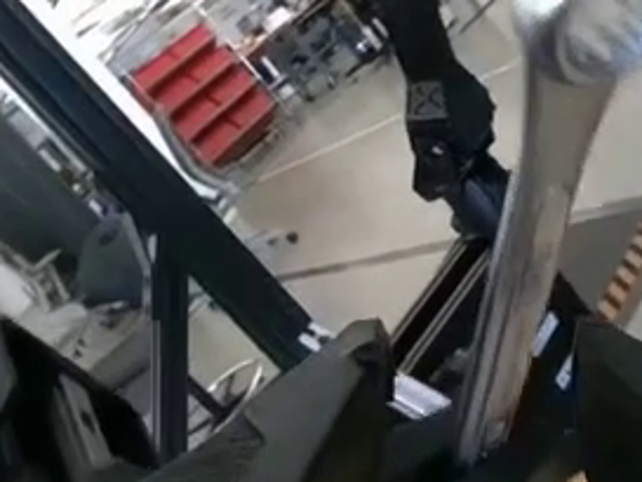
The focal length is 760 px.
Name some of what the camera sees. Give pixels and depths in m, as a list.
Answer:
- silver metal wrench [544,196]: 0.101 m

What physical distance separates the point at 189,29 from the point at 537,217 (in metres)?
5.69

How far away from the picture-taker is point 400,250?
10.803 feet

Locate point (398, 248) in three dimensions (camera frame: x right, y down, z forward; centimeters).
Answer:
(34.2, 2.9, 325.7)

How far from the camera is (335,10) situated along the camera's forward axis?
229.35 inches

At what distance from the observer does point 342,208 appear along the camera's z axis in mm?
4339

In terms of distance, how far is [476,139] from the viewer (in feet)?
2.25

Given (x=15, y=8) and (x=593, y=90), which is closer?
(x=593, y=90)

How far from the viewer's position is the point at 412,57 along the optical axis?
677 millimetres

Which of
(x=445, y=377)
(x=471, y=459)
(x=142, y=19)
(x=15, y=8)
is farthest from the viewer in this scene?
(x=142, y=19)

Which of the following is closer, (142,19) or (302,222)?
(302,222)

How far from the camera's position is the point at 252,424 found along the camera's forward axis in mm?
75

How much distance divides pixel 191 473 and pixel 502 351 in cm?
6.8

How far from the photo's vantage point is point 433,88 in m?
0.68

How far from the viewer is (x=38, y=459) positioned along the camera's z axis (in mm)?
168

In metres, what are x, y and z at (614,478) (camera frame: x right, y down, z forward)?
(0.035, 0.028, 0.087)

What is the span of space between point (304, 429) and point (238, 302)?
1.616 ft

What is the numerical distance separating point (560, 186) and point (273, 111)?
575.5 centimetres
